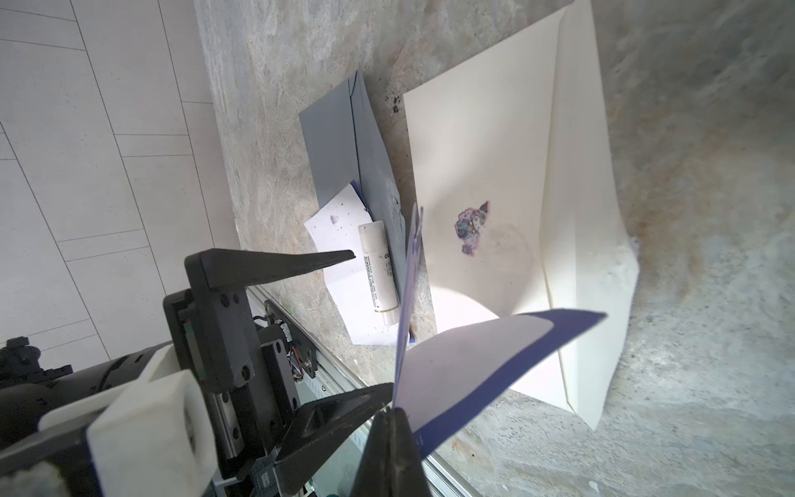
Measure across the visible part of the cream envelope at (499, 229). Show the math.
Real span ≈ 13.1 cm
Edge pixels: (423, 243), (617, 208)
Span in the image = √((617 − 423)² + (243 − 208)²) = 197 px
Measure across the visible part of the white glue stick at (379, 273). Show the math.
Real span ≈ 9.6 cm
Edge pixels: (370, 223), (390, 325)
Span in the image = √((390 − 370)² + (325 − 223)²) = 104 px
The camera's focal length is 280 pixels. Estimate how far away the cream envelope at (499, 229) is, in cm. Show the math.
Depth = focal length × real span ÷ span in the image = 280 × 13.1 ÷ 197 = 18.6 cm
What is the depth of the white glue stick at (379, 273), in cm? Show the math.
Depth = focal length × real span ÷ span in the image = 280 × 9.6 ÷ 104 = 25.8 cm
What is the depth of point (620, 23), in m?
0.126
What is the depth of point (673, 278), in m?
0.133
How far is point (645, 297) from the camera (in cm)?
14.3
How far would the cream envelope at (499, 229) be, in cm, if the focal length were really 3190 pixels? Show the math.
Depth = focal length × real span ÷ span in the image = 3190 × 13.1 ÷ 197 = 212.1 cm
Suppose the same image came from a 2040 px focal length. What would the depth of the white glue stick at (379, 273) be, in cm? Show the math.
Depth = focal length × real span ÷ span in the image = 2040 × 9.6 ÷ 104 = 188.3 cm
